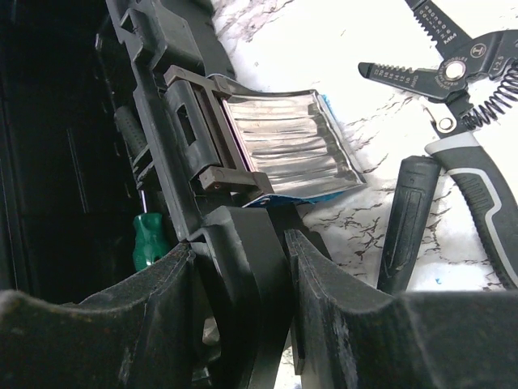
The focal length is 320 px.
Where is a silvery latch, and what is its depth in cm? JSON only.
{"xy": [283, 146], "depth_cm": 15.3}
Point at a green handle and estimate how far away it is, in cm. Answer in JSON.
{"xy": [150, 238], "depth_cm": 21.7}
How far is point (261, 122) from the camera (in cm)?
15.1
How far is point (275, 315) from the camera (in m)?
0.105
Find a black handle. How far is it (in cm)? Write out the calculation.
Position in the image: (409, 220)
Edge pixels: (390, 221), (424, 229)
Span in pixels = sqrt((424 - 390)^2 + (229 - 221)^2) = 35 px
True span ≈ 1.6 cm
Distance from the camera = focal length * true span / span in pixels = 320 * 1.6 / 35 = 14.6 cm
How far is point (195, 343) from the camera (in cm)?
10.4
